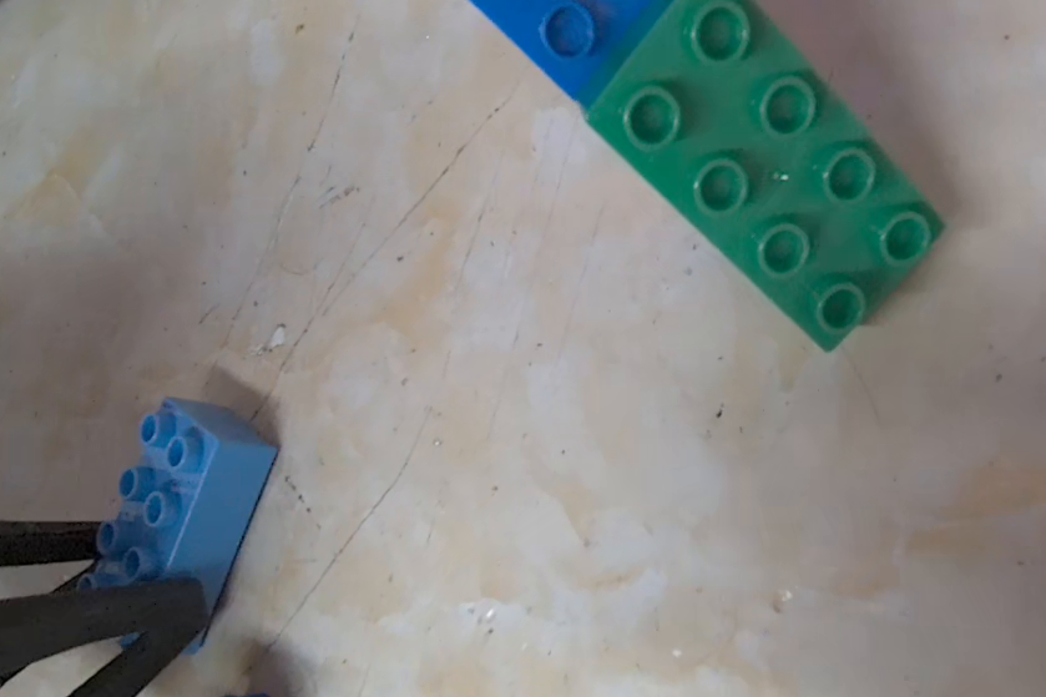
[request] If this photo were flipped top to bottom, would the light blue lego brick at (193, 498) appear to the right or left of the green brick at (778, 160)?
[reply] Left
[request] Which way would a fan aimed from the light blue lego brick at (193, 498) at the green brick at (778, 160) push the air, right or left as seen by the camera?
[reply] Right
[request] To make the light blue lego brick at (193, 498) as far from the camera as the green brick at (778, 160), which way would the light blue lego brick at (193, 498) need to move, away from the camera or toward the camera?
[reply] Toward the camera
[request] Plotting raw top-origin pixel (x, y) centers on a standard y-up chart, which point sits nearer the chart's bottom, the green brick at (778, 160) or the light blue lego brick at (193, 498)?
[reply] The green brick
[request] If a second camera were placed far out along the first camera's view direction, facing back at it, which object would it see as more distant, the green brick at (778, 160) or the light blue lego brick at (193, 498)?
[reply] The green brick
